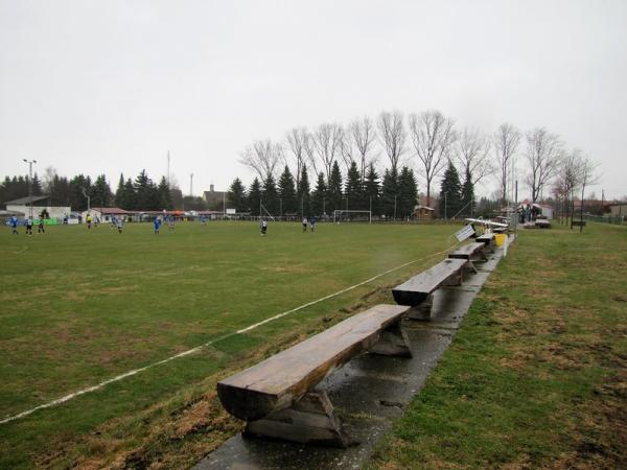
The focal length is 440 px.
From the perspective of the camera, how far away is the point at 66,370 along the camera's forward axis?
211 inches

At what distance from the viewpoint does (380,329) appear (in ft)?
13.4

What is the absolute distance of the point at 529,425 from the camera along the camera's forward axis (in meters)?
3.22

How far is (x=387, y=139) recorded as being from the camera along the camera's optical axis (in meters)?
79.4

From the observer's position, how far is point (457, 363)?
4469 mm

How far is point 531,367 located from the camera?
441 centimetres

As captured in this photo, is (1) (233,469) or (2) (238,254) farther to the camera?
(2) (238,254)

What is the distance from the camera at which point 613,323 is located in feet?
19.8

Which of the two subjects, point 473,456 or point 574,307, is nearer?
point 473,456

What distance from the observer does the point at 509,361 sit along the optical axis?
4.56 m

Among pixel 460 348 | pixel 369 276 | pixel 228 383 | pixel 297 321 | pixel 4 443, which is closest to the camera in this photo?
pixel 228 383

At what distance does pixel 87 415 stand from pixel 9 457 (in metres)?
0.76

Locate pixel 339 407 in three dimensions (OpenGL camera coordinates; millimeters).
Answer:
(204, -1380, -3510)

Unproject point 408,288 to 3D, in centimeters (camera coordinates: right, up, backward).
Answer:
(128, -73, -594)

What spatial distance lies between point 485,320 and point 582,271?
21.1ft

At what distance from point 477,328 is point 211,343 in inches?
146

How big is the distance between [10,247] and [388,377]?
83.3 ft

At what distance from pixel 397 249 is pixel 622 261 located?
961 cm

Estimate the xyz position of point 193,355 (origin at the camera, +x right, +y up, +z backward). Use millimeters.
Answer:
(-1607, -1621, -5906)

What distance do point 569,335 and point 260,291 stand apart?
6522 millimetres

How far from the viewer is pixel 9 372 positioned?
527 centimetres

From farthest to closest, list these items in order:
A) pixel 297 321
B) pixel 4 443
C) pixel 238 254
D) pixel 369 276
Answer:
pixel 238 254 > pixel 369 276 > pixel 297 321 > pixel 4 443

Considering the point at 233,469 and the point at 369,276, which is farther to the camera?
the point at 369,276
